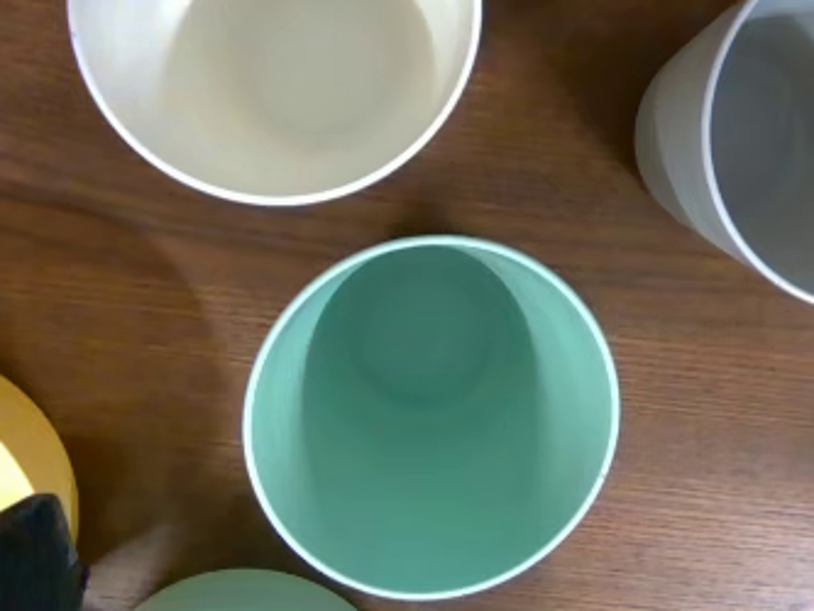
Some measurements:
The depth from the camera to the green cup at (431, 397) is 245 millimetres.
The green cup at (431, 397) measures 76 millimetres across.
